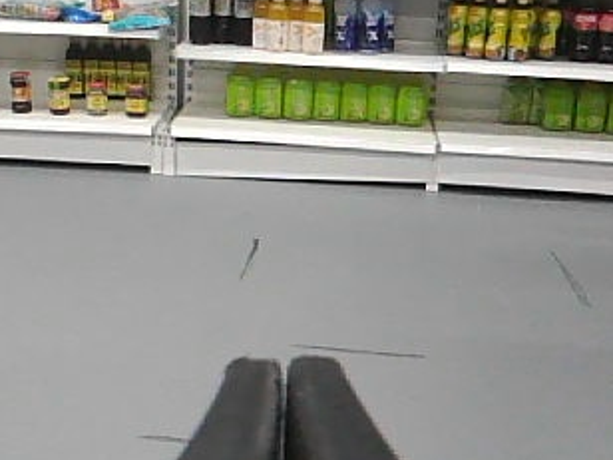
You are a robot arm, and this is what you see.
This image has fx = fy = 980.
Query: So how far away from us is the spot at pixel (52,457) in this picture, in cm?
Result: The depth is 174.8 centimeters.
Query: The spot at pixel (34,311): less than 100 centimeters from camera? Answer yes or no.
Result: No
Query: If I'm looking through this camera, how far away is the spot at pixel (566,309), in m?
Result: About 2.458 meters from the camera.
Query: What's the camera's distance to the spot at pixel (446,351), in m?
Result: 2.209 meters from the camera.
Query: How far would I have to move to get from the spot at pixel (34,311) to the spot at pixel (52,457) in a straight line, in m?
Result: That's roughly 0.595 meters.
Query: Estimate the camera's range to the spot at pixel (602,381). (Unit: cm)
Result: It's 212.5 centimeters away.
